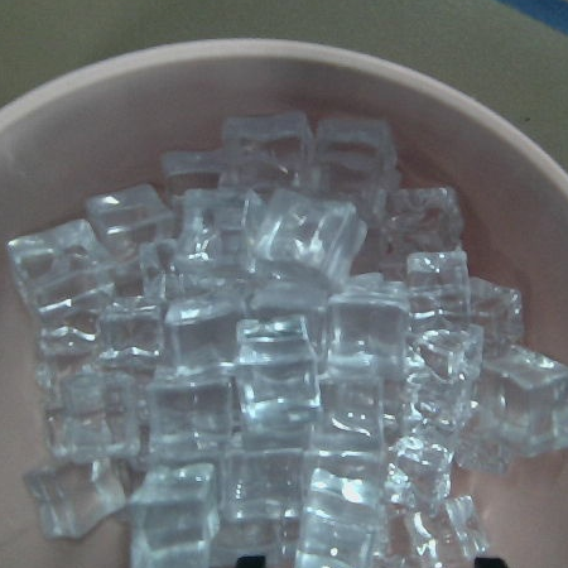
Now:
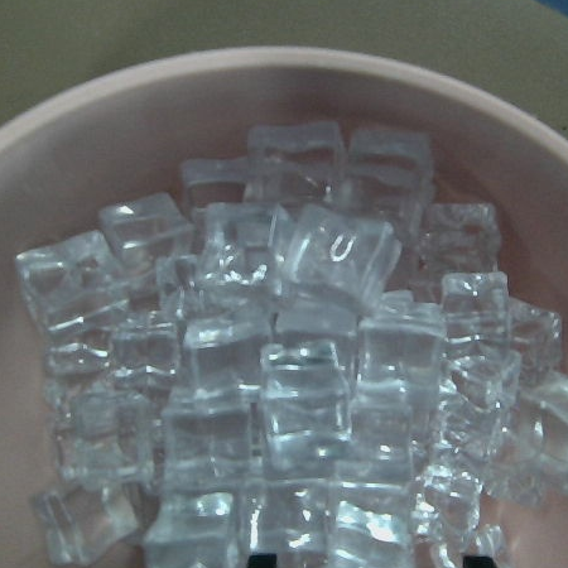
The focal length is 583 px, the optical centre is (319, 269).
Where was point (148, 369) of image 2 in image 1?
[134, 350]
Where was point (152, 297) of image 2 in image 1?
[136, 282]
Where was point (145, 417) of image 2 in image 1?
[132, 395]
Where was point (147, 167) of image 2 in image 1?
[129, 158]
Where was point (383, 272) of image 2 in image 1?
[349, 250]
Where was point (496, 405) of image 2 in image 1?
[460, 376]
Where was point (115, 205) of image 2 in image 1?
[101, 195]
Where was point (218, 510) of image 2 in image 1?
[199, 477]
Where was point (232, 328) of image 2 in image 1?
[211, 307]
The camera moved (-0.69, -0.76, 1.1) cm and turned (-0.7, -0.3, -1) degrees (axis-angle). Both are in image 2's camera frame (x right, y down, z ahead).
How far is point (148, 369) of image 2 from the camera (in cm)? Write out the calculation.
Match in image 1: (134, 350)
Lens distortion: small
Corrected for the turn = (134, 350) rotated by (0.7, 0.3, 1) degrees = (136, 339)
Disparity in y = 339 - 369 = -30 px
Pixels from centre = 339 - 269 = 70 px
Depth = (focal length * move down - pixels from centre * move ahead) / disparity = (583 * (-0.76) - 70 * 1.1) / (-30) = (-443.08 - 77) / (-30) = -520.08 / (-30) = 17.3 cm
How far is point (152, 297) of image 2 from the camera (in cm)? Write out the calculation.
Match in image 1: (136, 282)
Lens distortion: small
Corrected for the turn = (136, 282) rotated by (0.7, 0.3, 1) degrees = (139, 272)
Disparity in y = 272 - 297 = -25 px
Pixels from centre = 272 - 269 = 3 px
Depth = (focal length * move down - pixels from centre * move ahead) / disparity = (583 * (-0.76) - 3 * 1.1) / (-25) = (-443.08 - 3.3) / (-25) = -446.38 / (-25) = 17.9 cm
